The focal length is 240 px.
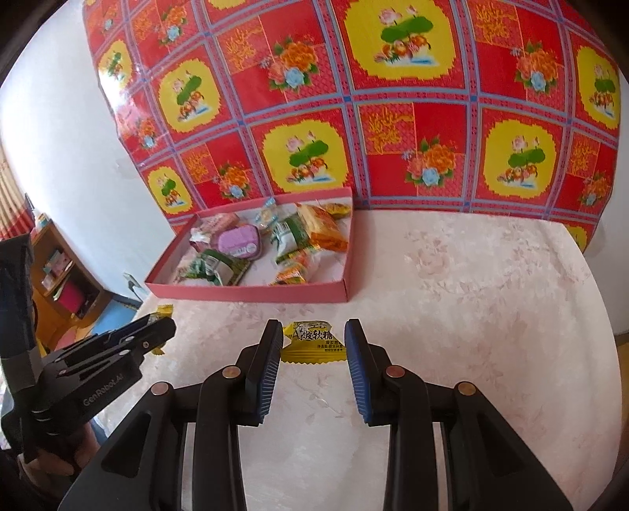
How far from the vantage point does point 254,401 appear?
6.7 centimetres

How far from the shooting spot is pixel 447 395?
0.211ft

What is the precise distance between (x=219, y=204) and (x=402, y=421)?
425mm

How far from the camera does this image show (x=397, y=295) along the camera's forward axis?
0.715 feet

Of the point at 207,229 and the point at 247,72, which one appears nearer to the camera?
the point at 247,72

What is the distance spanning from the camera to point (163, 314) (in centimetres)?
17.2

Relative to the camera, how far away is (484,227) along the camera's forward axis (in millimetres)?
249

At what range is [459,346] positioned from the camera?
0.17 metres

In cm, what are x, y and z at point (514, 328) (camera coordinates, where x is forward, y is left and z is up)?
(15.5, -17.7, -5.8)

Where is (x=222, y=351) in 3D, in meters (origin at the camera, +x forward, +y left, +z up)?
(0.215, 0.092, -0.086)

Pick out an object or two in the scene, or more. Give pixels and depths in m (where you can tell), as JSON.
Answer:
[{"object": "box", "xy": [251, 293], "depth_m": 0.236}, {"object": "wooden shelf", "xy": [59, 267]}]

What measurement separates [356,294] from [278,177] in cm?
20.9

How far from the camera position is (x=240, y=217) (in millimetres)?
381

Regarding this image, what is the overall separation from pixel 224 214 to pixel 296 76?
23.5cm

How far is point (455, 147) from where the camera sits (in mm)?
231

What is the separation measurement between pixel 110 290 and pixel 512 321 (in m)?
1.89

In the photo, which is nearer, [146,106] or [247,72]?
[247,72]
